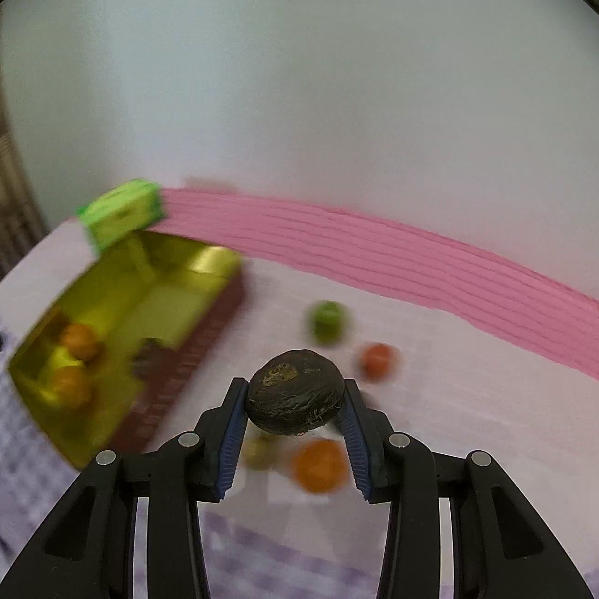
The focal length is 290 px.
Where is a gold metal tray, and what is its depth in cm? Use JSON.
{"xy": [154, 285], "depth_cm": 30.6}
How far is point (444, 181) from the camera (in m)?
0.309
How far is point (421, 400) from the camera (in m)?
0.210
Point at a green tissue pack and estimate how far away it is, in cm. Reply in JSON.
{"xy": [133, 204], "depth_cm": 35.7}
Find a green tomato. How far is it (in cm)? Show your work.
Position in the image: (328, 319)
Edge pixels: (328, 301), (328, 344)
Apparent size = 344 - 301 = 43 px
Actual size ≈ 3.7 cm
Distance from the camera = focal length × actual size / apparent size = 290 × 3.7 / 43 = 25.0 cm
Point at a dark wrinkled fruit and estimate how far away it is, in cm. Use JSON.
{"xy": [295, 394], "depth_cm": 10.0}
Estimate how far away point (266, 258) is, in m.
0.332
